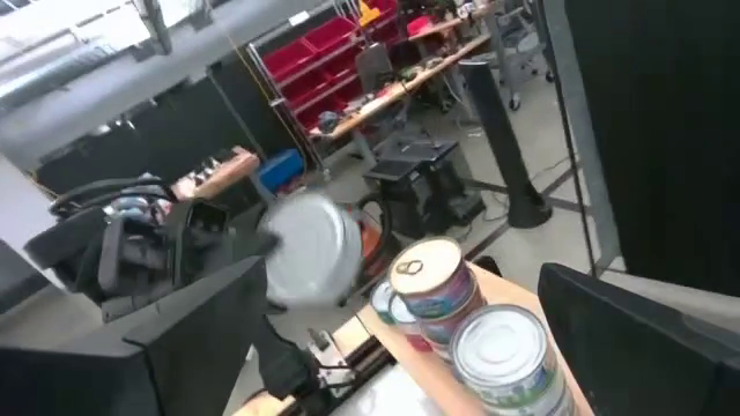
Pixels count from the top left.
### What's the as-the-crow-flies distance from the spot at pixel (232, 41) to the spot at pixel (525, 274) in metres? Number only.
4.02

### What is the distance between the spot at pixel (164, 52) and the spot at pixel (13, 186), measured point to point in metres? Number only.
2.21

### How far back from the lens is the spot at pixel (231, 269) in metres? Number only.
0.09

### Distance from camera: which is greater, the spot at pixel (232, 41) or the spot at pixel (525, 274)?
spot at pixel (232, 41)

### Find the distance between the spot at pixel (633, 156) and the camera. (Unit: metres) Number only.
1.22

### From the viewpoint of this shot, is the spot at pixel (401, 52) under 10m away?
Yes

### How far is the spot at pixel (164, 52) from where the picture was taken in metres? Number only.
4.12

